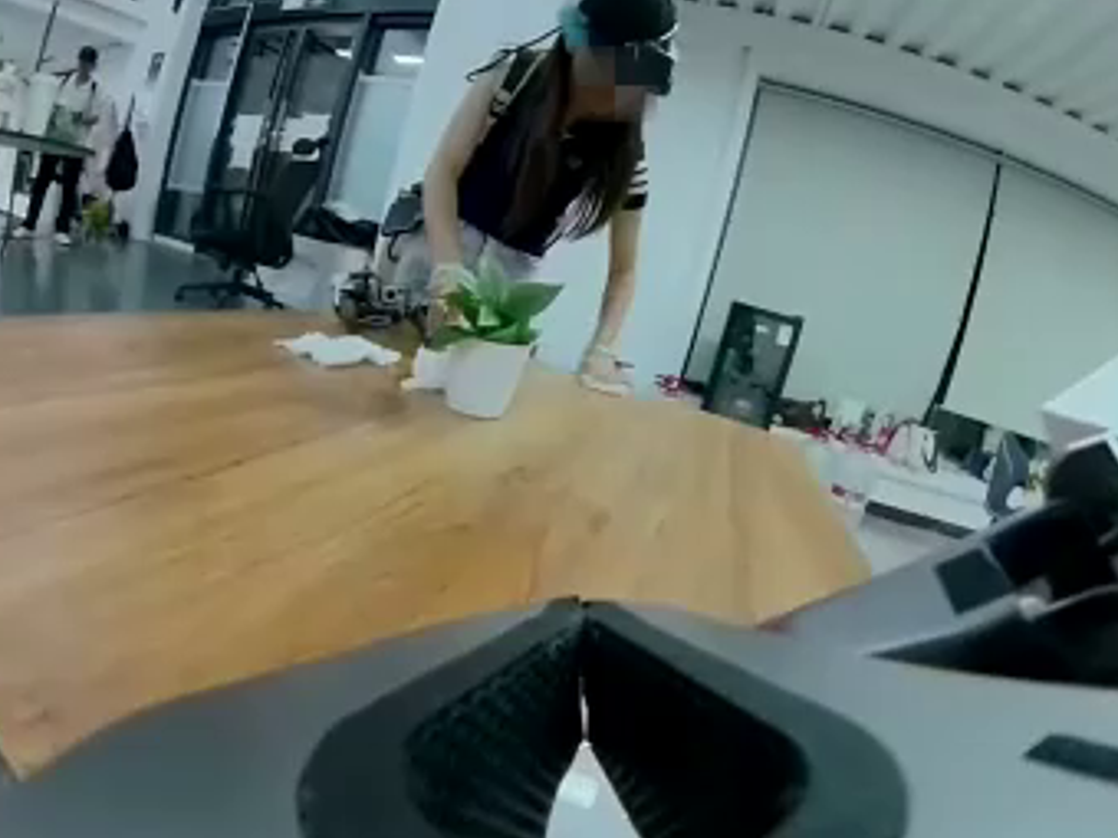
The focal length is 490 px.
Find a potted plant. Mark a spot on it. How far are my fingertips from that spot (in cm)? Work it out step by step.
Where the fingertips would meet: at (614, 579), depth ~ 11.0 cm
Potted plant: at (491, 310), depth ~ 56.7 cm
Forward = object depth - fingertip depth = 56.7 - 11.0 = 45.7 cm
Right of the fingertips ~ -11.0 cm
Down from the fingertips ~ -10.1 cm
Straight-line distance = sqrt(forward**2 + right**2 + down**2) = sqrt(45.7**2 + (-11.0)**2 + (-10.1)**2) = 48.1 cm
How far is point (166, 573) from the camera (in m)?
0.214
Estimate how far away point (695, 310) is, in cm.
328.9
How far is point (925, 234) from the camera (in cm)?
296.2
